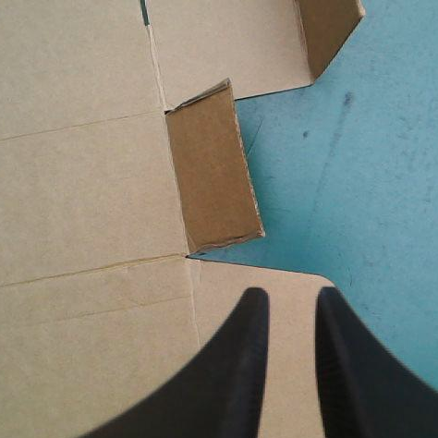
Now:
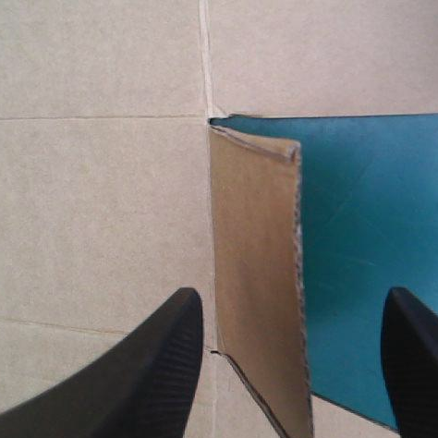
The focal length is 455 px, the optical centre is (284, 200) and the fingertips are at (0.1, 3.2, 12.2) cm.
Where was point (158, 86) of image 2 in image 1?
[129, 98]
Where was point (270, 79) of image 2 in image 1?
[199, 84]
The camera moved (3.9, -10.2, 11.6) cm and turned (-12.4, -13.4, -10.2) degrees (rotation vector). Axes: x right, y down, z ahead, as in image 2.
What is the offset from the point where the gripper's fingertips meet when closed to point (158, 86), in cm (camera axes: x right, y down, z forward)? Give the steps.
Match in image 1: (129, 98)
Lens distortion: small
Without the rotation = (129, 98) rotated by (12.4, 13.4, 10.2) degrees = (263, -23)
Shift in y = -23 - 86 = -109 px
Pixels from centre = -23 - 200 = -223 px
Depth = (focal length * move down - pixels from centre * move ahead) / shift = (455 * (-10.2) - (-223) * 11.6) / (-109) = (-4641 - (-2586.8)) / (-109) = -2054.2 / (-109) = 18.8 cm
Right of the camera = (x - centre x) * depth / focal length = (158 - 284) * 18.8 / 455 = -5.2 cm
Down from the camera = (y - centre y) * depth / focal length = (86 - 200) * 18.8 / 455 = -4.7 cm
Offset = (right, down, depth) - fingertips = (-5.2, -4.7, 18.8) - (0.1, 3.2, 12.2) = (-5.3, -7.9, 6.6) cm
Would closing now pinch that exact spot? no
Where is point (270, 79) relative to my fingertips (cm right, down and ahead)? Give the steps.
Match in image 1: (199, 84)
Lens distortion: small
Without the rotation = (199, 84) rotated by (12.4, 13.4, 10.2) degrees = (336, -32)
Shift in y = -32 - 79 = -111 px
Pixels from centre = -32 - 200 = -232 px
Depth = (focal length * move down - pixels from centre * move ahead) / shift = (455 * (-10.2) - (-232) * 11.6) / (-111) = (-4641 - (-2691.2)) / (-111) = -1949.8 / (-111) = 17.6 cm
Right of the camera = (x - centre x) * depth / focal length = (270 - 284) * 17.6 / 455 = -0.5 cm
Down from the camera = (y - centre y) * depth / focal length = (79 - 200) * 17.6 / 455 = -4.7 cm
Offset = (right, down, depth) - fingertips = (-0.5, -4.7, 17.6) - (0.1, 3.2, 12.2) = (-0.6, -7.9, 5.4) cm
Would closing now pinch that exact spot? no
